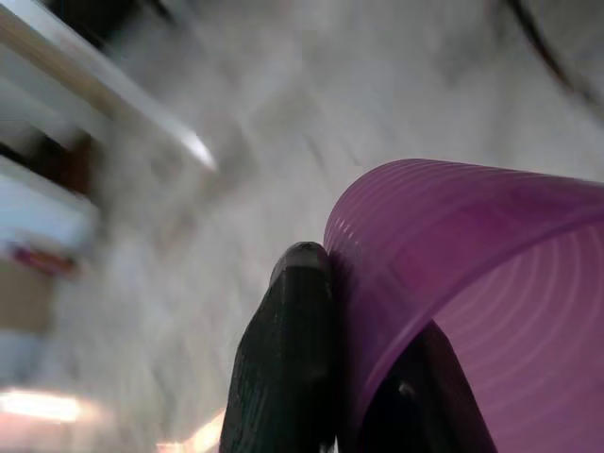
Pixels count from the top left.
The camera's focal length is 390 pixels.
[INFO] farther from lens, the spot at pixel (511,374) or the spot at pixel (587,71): The spot at pixel (587,71).
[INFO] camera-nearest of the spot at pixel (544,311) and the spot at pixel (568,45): The spot at pixel (544,311).
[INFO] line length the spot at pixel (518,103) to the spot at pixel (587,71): 0.16 m.
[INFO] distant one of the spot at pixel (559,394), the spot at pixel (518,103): The spot at pixel (518,103).
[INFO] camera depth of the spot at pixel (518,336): 0.13 m.
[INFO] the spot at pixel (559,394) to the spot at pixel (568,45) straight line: 1.10 m.
